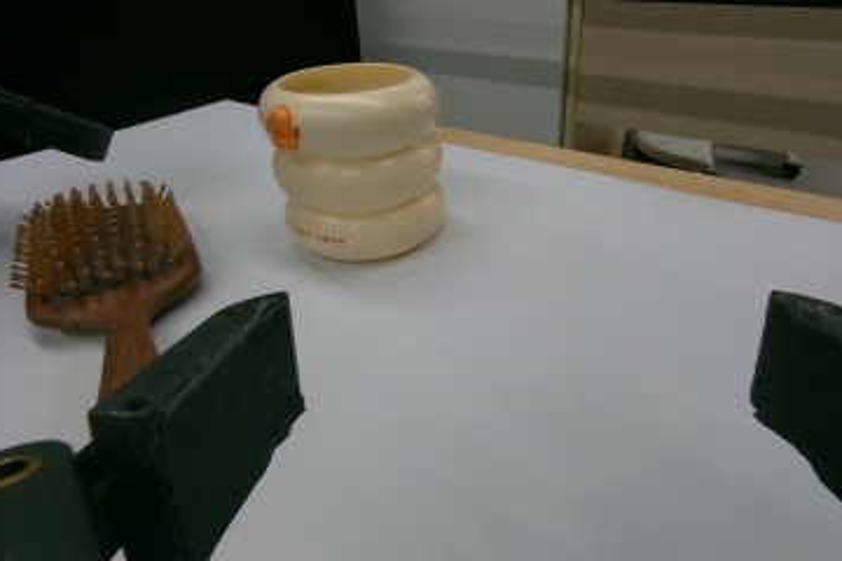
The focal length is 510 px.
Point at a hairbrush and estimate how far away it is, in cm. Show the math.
Pixel: (106, 262)
Opposite edges: (44, 325), (177, 208)
Size in the image = sqrt((177 - 44)**2 + (325 - 208)**2) = 177 px
Real size ~ 9.6 cm
Distance from the camera = focal length * real size / size in the image = 510 * 9.6 / 177 = 27.7 cm
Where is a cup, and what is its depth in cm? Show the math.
Pixel: (352, 157)
Opposite edges: (272, 166), (441, 158)
Size in the image = sqrt((441 - 272)**2 + (166 - 158)**2) = 169 px
Real size ~ 9.7 cm
Distance from the camera = focal length * real size / size in the image = 510 * 9.7 / 169 = 29.3 cm
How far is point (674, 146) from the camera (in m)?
1.900
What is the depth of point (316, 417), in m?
0.211
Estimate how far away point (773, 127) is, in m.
1.252
